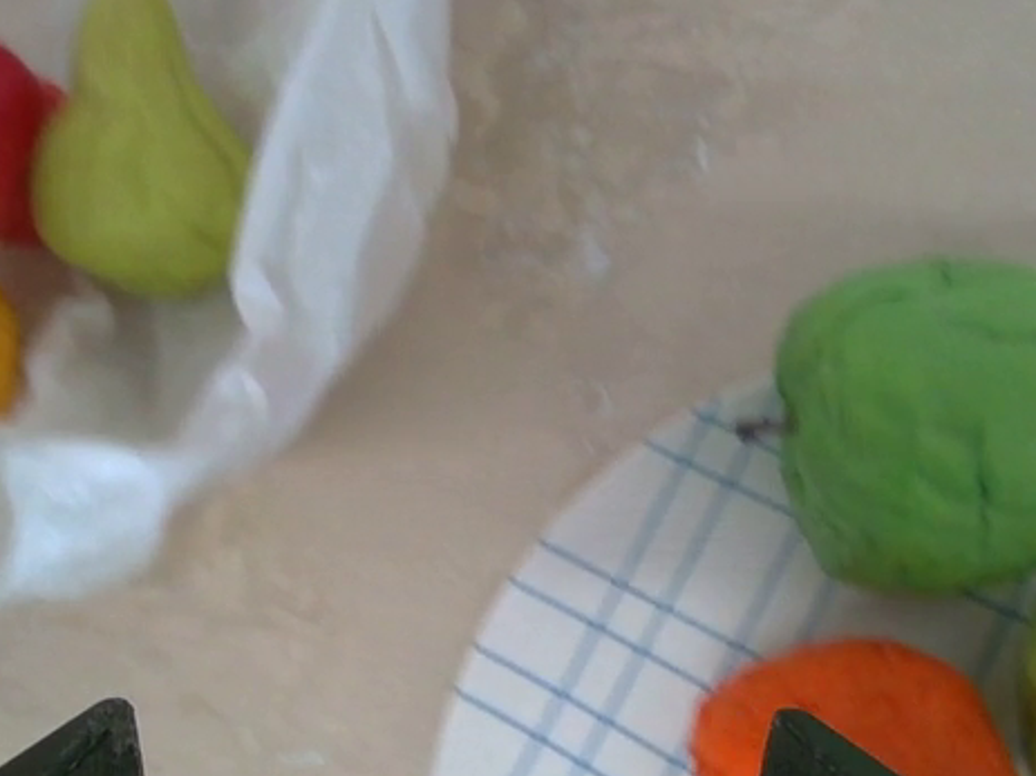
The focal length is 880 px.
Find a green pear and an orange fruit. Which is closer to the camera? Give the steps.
Green pear: pixel (137, 148), depth ≈ 24.5 cm
Orange fruit: pixel (898, 707), depth ≈ 15.8 cm
Compare the depths: 15.8 < 24.5
Answer: orange fruit
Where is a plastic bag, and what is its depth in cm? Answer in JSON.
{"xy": [321, 238], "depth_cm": 17.9}
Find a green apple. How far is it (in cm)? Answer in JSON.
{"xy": [961, 421], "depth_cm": 14.8}
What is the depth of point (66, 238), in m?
0.252
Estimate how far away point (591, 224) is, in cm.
26.1
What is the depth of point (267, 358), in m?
0.174
